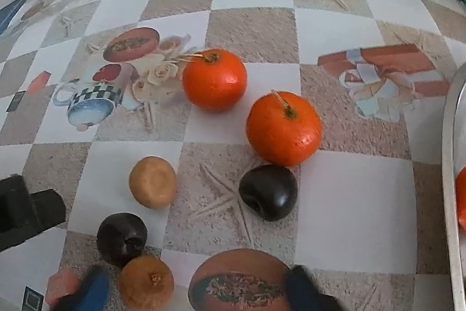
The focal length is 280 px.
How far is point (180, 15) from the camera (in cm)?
19.6
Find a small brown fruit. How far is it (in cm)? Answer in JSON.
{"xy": [146, 279], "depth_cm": 11.5}
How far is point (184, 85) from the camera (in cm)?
14.5
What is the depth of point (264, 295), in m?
0.12
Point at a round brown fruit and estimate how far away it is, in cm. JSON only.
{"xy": [151, 181], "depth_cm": 13.1}
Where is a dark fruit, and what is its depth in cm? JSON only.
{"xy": [122, 235], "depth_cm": 12.7}
